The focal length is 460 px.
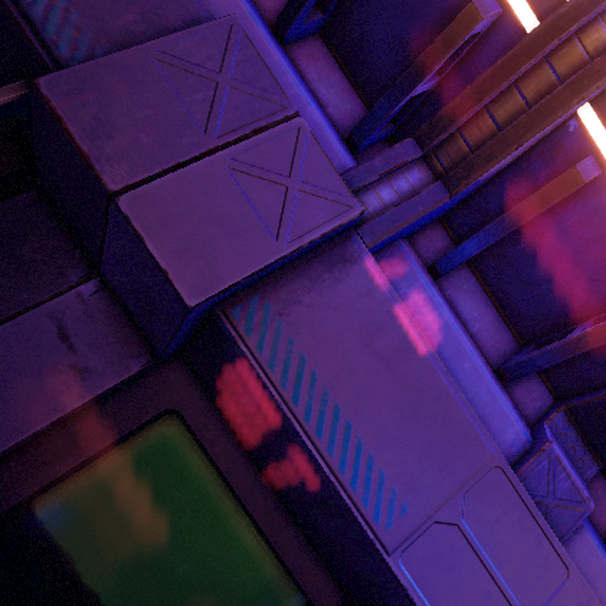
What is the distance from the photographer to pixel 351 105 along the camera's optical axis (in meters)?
2.62

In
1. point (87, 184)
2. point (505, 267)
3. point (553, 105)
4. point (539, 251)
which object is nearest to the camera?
point (87, 184)

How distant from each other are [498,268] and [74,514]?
2.37m

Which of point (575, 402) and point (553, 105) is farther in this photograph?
point (575, 402)

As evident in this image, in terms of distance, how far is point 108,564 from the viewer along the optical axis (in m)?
2.00

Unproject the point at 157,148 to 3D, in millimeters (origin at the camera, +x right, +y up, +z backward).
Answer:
(-473, 498, -1658)

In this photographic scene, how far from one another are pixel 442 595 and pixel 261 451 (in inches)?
36.1

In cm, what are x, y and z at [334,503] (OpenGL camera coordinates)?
(12, -76, -165)

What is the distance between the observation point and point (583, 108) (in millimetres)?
1902

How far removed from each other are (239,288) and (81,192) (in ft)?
2.10

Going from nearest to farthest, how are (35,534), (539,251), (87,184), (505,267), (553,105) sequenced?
(87,184)
(553,105)
(35,534)
(539,251)
(505,267)

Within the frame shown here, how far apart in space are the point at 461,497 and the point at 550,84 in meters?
1.67

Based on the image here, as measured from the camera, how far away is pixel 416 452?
1710mm

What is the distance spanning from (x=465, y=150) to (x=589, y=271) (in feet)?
2.70

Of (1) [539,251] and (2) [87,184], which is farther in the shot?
(1) [539,251]

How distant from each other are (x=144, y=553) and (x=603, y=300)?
244 centimetres

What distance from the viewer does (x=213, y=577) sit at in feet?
6.78

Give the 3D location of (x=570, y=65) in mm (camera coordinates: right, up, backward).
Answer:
(1040, 905, -1808)

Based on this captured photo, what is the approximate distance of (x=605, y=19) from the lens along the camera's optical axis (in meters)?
1.77

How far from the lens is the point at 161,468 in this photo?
84.8 inches

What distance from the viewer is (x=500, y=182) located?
226 cm

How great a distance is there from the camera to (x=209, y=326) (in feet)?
5.79

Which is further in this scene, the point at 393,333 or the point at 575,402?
the point at 575,402
